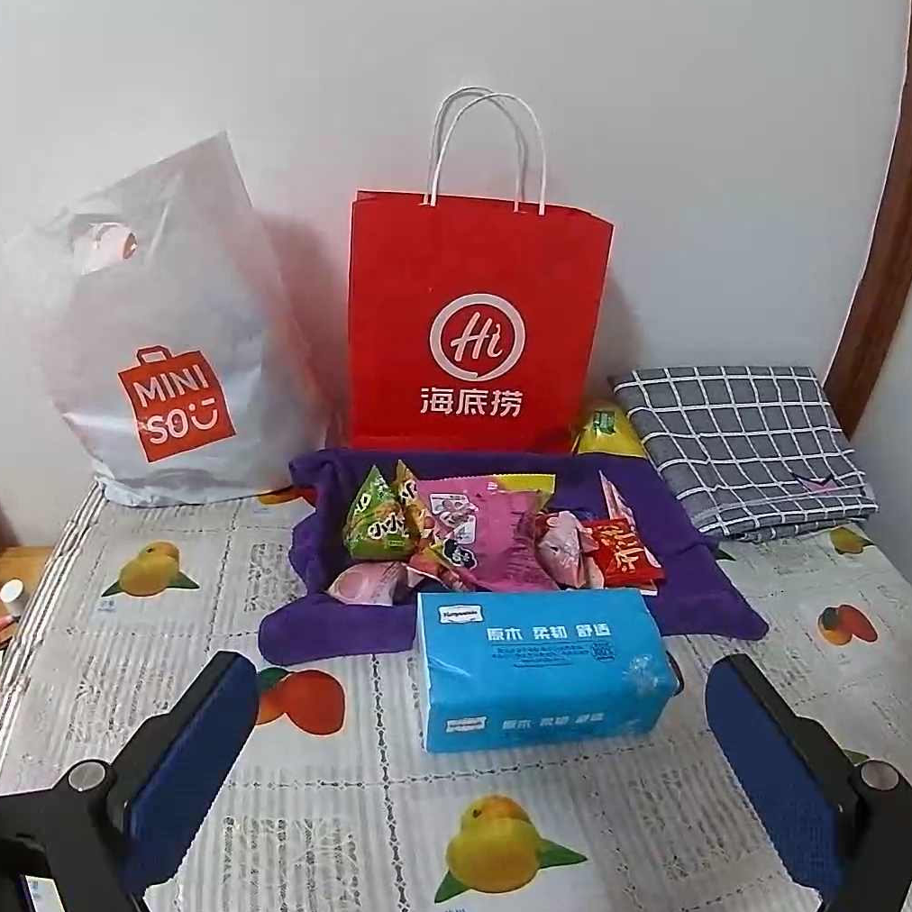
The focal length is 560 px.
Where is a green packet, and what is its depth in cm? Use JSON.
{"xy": [380, 521], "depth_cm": 40.3}
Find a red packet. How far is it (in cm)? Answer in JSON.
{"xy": [624, 552], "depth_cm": 42.5}
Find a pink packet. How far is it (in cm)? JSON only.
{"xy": [502, 539], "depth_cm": 37.4}
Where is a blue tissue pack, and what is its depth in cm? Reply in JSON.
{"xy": [542, 670], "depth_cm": 30.7}
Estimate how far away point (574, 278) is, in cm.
45.5
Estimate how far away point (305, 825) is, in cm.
26.3
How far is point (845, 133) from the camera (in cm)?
47.2
